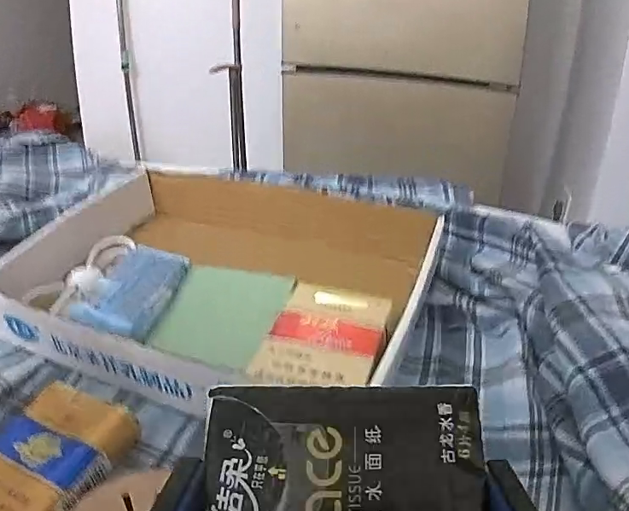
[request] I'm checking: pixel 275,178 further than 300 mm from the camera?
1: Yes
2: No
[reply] 1: Yes
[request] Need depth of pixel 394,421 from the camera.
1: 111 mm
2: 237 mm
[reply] 1: 111 mm
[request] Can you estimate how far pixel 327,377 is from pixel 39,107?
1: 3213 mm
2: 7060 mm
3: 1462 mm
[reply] 1: 3213 mm
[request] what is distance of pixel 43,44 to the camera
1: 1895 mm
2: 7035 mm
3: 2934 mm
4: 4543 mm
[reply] 3: 2934 mm
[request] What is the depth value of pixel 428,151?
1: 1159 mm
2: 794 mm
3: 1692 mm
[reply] 1: 1159 mm
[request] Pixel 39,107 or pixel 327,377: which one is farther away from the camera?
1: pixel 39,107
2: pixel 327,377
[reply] 1: pixel 39,107
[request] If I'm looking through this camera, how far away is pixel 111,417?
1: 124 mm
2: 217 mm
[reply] 2: 217 mm
